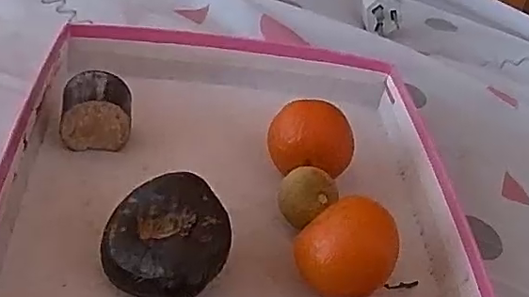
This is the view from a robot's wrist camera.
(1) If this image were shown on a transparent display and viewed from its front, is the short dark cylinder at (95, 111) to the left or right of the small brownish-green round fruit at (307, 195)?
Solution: Left
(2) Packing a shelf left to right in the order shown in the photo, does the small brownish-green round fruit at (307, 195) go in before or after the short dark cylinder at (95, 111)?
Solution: After
